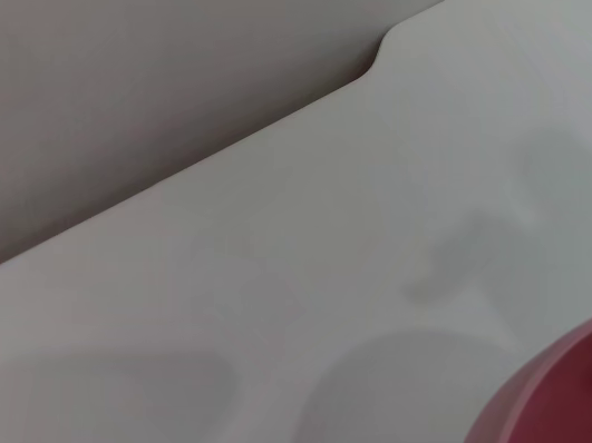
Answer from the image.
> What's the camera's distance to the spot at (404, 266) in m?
0.344m
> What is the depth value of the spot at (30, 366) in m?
0.293m
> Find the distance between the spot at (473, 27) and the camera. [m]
0.464m
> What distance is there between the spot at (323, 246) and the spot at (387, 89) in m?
0.127m
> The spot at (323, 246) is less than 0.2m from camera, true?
No
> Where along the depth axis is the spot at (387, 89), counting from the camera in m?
0.420m
